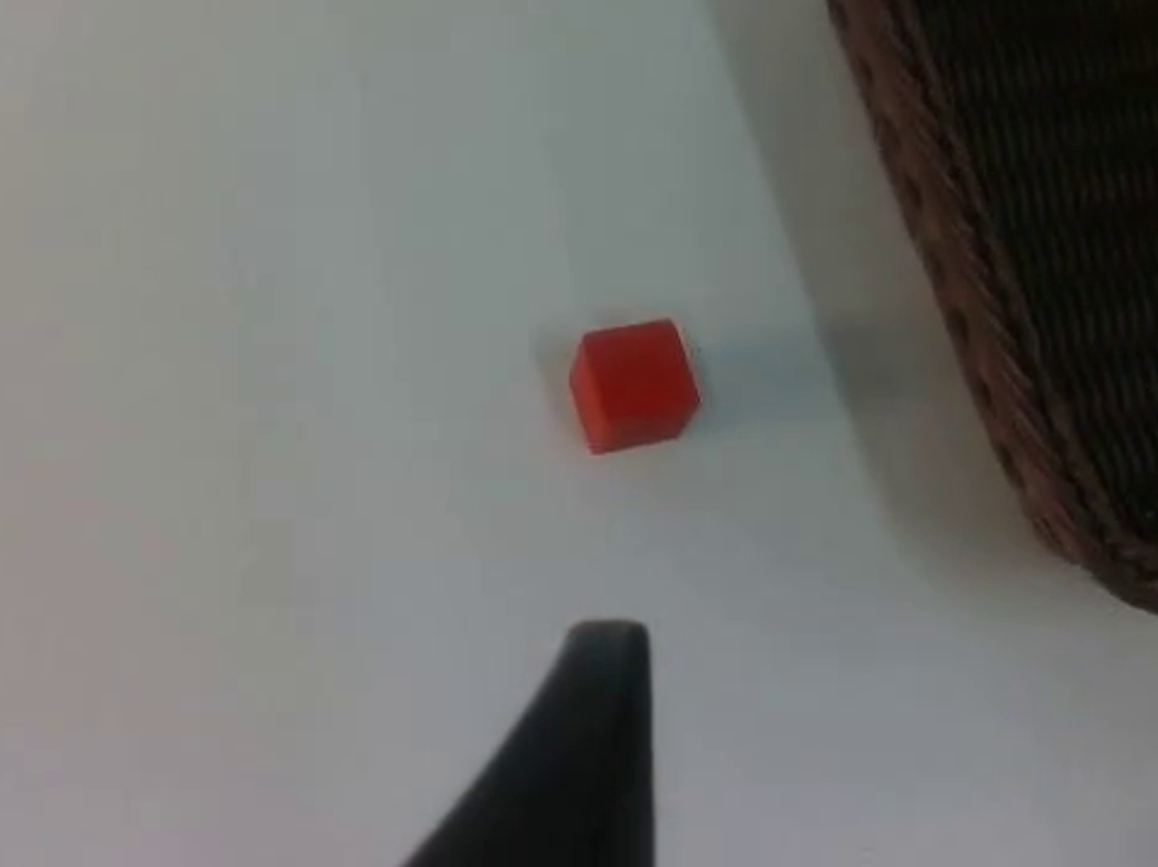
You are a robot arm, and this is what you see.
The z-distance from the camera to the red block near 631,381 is 0.43m.
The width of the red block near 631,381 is 0.04m.
